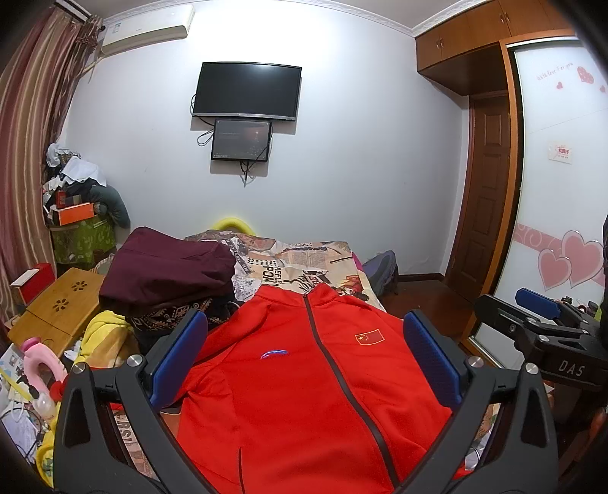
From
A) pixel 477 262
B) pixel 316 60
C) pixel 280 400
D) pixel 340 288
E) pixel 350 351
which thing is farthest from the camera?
pixel 477 262

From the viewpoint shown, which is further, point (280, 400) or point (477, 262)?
point (477, 262)

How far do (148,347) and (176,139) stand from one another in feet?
4.777

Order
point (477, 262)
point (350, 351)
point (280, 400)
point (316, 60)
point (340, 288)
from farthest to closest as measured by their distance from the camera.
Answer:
1. point (477, 262)
2. point (316, 60)
3. point (340, 288)
4. point (350, 351)
5. point (280, 400)

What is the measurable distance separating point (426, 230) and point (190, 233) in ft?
6.885

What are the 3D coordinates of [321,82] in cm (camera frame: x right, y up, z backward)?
(12.6, 121.6, -141.9)

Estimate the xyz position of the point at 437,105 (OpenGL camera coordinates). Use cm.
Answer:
(126.8, 134.6, -165.4)

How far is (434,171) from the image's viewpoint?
1880 mm

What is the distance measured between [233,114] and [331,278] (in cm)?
122.2

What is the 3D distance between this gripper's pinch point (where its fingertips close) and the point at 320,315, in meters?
0.444

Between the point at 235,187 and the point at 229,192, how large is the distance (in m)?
0.052

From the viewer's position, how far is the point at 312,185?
5.531ft

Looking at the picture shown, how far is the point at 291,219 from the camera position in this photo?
5.713ft

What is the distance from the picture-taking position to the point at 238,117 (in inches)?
53.45

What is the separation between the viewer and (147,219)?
1.463m

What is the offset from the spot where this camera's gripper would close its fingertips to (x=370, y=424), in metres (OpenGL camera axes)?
(0.087, -0.197, -0.101)

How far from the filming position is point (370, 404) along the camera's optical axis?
0.279m

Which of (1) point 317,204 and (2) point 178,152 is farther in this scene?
(1) point 317,204

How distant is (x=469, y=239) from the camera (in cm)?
189.3

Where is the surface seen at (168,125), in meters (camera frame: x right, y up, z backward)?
(-0.956, 0.855, -1.285)

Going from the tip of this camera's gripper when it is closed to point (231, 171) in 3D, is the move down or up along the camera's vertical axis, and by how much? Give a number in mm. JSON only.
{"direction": "up", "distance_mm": 557}

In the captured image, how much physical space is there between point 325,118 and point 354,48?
722mm

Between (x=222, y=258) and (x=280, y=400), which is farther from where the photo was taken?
(x=222, y=258)

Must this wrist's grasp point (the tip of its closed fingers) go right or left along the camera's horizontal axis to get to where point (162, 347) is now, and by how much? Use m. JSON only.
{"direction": "left", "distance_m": 0.060}

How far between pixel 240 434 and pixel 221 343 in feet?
0.724

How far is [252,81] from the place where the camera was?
4.161ft

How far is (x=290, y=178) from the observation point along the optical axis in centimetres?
163.2
